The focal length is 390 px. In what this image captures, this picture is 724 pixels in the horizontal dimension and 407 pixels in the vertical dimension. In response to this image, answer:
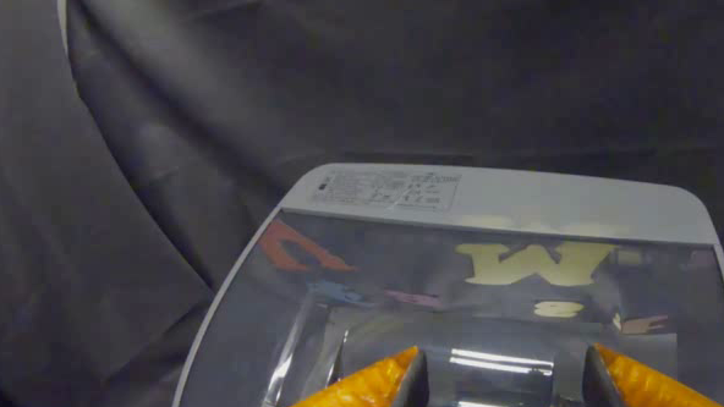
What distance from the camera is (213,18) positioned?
1.681ft

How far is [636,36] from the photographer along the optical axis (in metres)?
0.327

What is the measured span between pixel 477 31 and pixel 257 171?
19.01 inches

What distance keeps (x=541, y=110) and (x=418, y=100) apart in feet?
0.528

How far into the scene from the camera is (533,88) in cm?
43.0

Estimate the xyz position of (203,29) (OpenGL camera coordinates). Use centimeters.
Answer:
(-28.5, 29.7, -53.1)

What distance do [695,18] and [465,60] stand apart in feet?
0.949

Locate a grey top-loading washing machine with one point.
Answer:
[508, 192]

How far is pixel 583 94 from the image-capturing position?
40.7cm

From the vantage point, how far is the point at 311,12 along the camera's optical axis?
460 millimetres

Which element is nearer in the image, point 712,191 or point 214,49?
point 712,191

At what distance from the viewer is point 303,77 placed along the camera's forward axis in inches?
21.25

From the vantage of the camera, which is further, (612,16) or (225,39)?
(225,39)

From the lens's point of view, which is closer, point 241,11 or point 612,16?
point 612,16

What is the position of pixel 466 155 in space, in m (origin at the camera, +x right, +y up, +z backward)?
(0.146, 0.078, -0.540)

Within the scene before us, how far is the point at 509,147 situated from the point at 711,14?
0.341 m

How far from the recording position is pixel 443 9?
1.312ft

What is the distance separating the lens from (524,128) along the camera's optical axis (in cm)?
47.4
